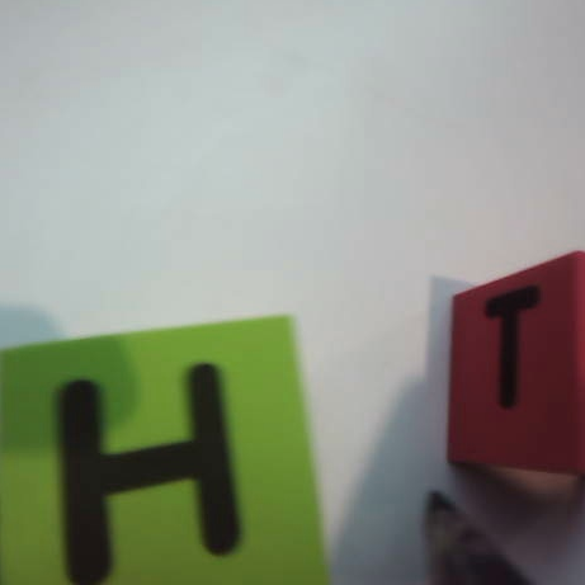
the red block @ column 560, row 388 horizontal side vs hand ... Right
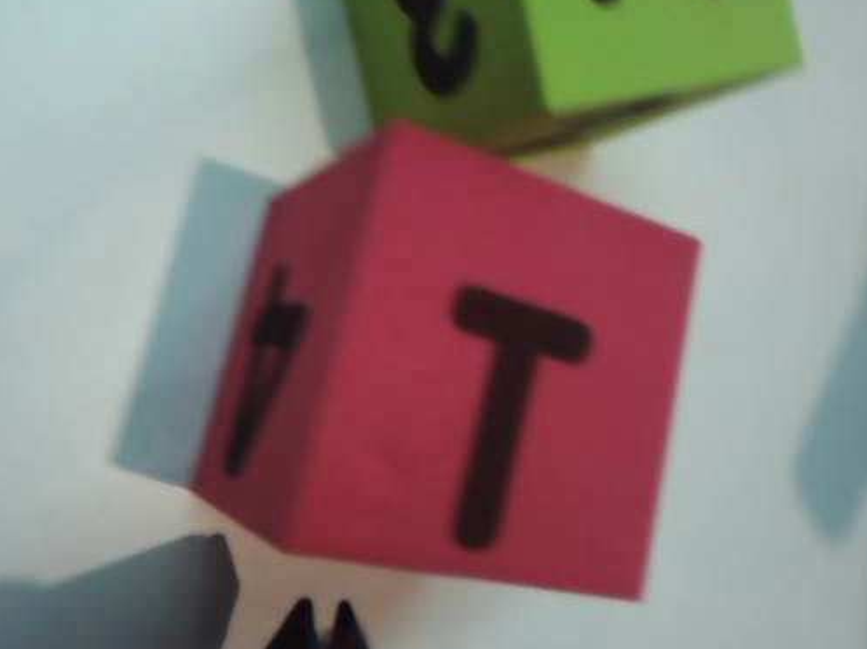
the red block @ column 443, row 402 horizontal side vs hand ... Right
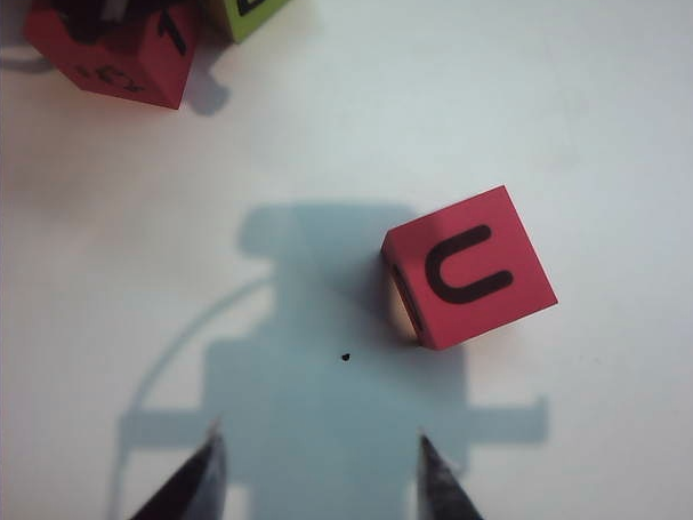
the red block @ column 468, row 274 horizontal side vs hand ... Right
